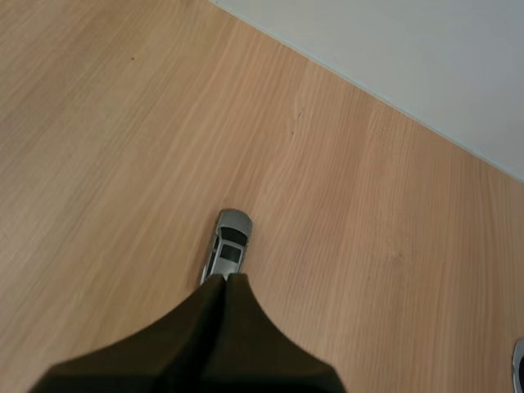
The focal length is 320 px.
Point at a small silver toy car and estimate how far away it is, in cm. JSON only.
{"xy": [230, 239], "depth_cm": 22.1}
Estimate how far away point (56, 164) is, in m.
0.217
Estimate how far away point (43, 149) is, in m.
0.217
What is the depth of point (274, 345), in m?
0.066
